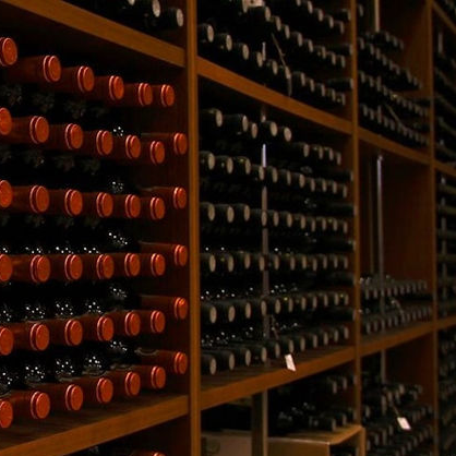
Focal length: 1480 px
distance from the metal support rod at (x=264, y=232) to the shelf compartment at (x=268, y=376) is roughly 0.35 m
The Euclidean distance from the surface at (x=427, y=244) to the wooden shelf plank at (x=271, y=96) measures 1.47 m.
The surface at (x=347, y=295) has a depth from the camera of 3.49 m.
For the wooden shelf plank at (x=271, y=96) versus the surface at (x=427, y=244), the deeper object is the surface at (x=427, y=244).
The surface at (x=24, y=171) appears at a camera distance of 2.44 m.
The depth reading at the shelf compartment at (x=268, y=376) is 2.97 m.
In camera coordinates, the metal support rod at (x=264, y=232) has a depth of 3.15 m.
